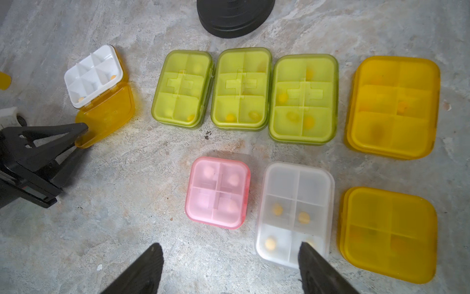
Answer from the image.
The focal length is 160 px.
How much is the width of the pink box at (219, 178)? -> 7.0 cm
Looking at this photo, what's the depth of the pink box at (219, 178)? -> 19.2 cm
